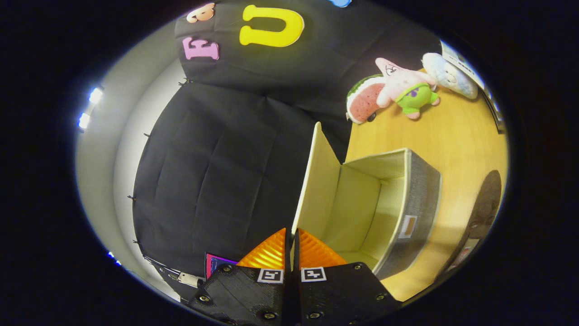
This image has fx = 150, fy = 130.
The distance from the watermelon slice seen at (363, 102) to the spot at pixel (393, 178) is 13 inches.
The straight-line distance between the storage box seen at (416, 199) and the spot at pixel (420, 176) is 2 inches.
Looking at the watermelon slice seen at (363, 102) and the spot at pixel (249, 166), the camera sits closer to the watermelon slice seen at (363, 102).
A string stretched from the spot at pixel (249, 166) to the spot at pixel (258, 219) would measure 15 inches.
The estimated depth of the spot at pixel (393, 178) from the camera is 13 inches.
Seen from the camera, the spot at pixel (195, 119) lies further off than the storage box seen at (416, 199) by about 27 inches.
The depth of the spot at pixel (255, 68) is 26 inches.
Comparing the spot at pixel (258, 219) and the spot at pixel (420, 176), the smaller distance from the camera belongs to the spot at pixel (420, 176).
